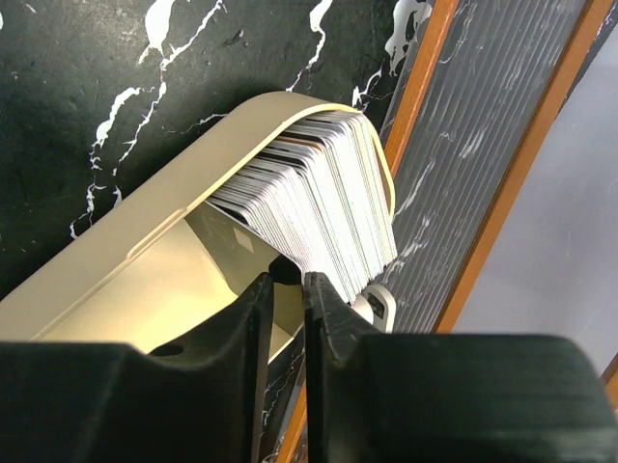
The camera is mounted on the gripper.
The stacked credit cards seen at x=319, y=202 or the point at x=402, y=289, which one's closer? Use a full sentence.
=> Of the two, the point at x=402, y=289 and the stacked credit cards seen at x=319, y=202, the one nearest the camera is the stacked credit cards seen at x=319, y=202.
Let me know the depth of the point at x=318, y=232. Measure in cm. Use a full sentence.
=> From the lens, the point at x=318, y=232 is about 15.7 cm away.
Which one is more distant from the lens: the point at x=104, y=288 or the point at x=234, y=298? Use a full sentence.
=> Checking the point at x=104, y=288 against the point at x=234, y=298, the farther from the camera turns out to be the point at x=234, y=298.
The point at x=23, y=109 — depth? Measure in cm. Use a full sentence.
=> The camera is separated from the point at x=23, y=109 by 12.5 cm.
